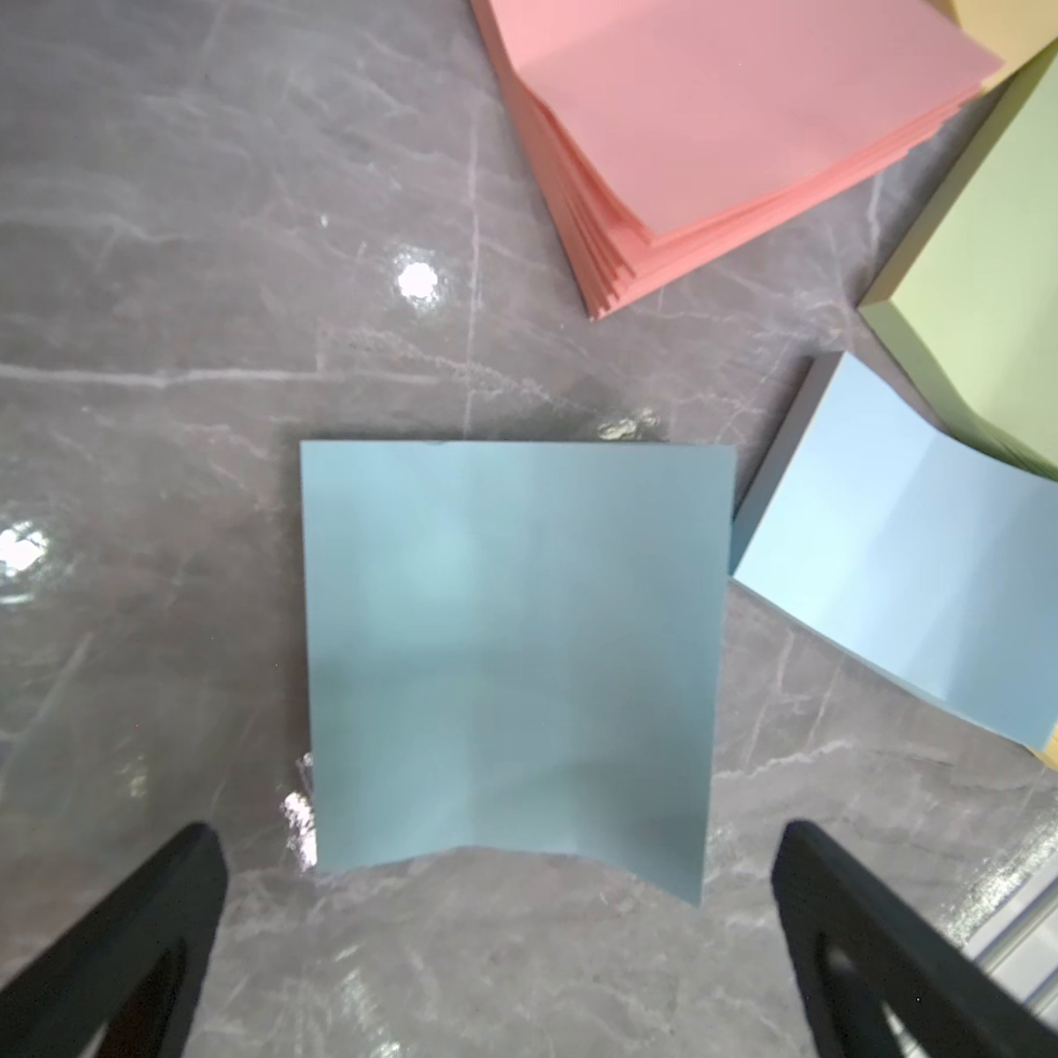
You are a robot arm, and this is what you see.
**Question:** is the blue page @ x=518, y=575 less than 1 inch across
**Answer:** no

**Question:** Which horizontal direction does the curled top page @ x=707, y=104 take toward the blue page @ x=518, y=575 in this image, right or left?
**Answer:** left

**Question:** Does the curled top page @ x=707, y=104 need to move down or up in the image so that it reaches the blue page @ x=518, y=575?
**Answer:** down

